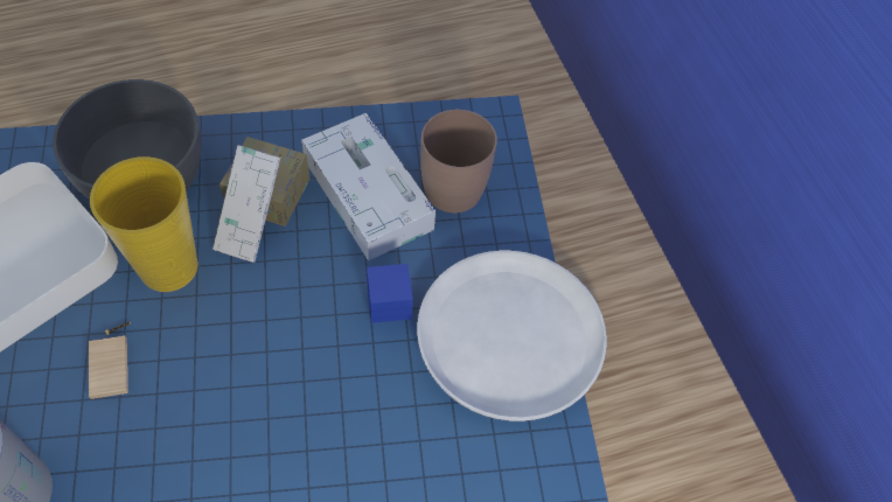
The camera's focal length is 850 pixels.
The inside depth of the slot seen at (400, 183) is 0.6cm.
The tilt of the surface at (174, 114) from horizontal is 77°.
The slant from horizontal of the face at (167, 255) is 84°.
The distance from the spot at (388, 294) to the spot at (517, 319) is 11.9cm.
